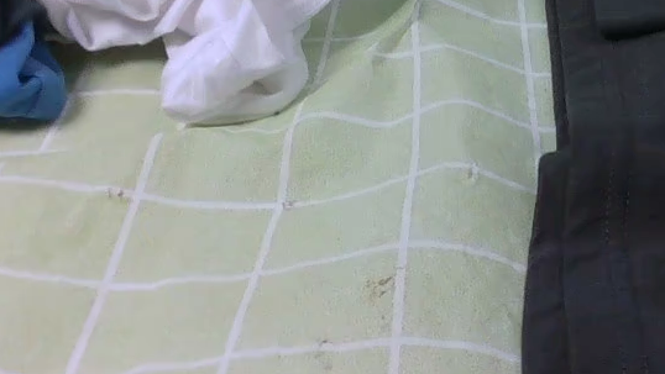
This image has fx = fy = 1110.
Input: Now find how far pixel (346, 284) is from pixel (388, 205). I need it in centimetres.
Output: 3.7
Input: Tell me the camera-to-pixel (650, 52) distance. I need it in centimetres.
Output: 42.8
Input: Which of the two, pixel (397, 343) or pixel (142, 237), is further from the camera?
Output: pixel (142, 237)
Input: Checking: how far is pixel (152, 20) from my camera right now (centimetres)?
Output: 45.9
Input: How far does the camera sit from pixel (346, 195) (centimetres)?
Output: 38.6
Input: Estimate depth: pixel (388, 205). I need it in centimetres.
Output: 37.4
